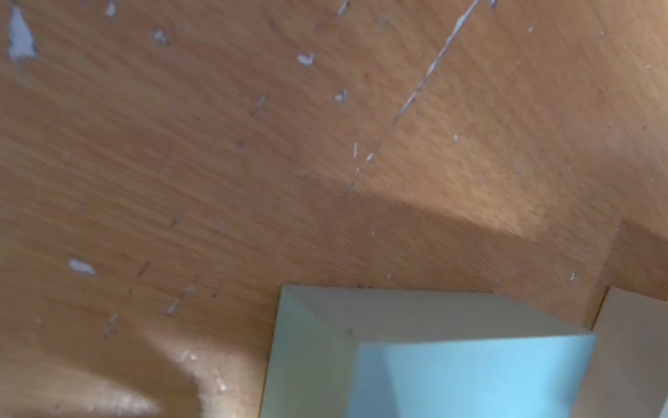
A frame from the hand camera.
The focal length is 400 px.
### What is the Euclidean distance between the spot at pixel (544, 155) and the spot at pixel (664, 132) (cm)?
They're about 9 centimeters apart.

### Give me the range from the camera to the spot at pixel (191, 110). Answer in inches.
Maybe 3 inches.

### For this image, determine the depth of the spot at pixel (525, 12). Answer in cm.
14 centimeters or so.

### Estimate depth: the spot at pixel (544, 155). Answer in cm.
The depth is 16 centimeters.

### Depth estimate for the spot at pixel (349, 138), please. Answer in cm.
It's about 11 centimeters away.

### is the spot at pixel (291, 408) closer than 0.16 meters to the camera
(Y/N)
Y.

